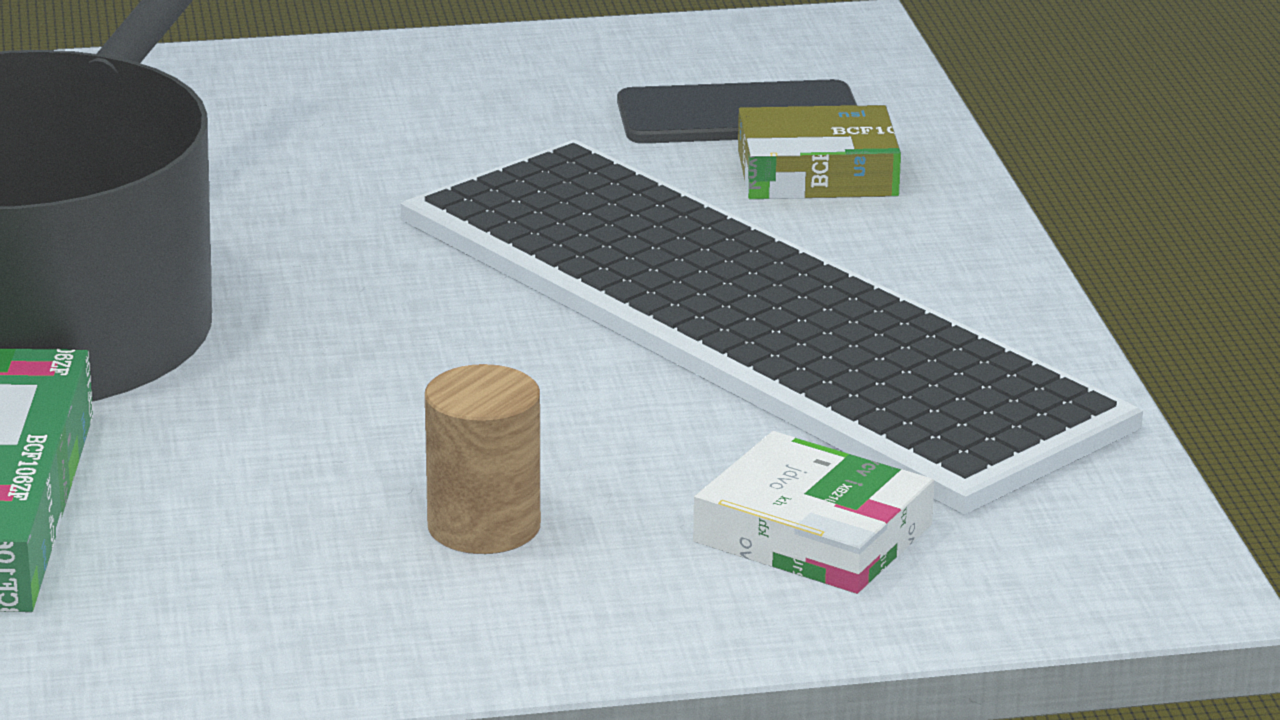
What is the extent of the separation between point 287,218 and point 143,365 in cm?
20.6

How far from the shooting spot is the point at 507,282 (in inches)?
76.44

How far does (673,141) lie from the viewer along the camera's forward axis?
2.103m

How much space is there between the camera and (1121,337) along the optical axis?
3.313 meters

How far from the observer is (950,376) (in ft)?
5.968

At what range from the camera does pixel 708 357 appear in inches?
72.33

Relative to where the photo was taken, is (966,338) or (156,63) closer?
(966,338)

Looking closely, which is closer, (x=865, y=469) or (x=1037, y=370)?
(x=865, y=469)

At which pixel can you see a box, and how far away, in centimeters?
(813, 511), 167.6 centimeters

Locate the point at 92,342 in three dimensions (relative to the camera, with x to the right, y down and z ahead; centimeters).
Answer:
(-27.7, -0.9, 180.2)

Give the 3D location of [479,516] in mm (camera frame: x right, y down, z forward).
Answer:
(-76, 74, 1678)

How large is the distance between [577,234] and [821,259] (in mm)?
135

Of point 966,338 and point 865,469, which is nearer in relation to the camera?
point 865,469

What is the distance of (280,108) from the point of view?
2144 mm

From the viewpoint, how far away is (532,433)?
65.88 inches

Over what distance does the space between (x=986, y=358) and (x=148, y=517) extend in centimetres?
43.8

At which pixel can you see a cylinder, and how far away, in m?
(483, 458), 1.663 m

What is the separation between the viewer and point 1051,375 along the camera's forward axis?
71.52 inches

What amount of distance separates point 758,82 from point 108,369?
519 millimetres
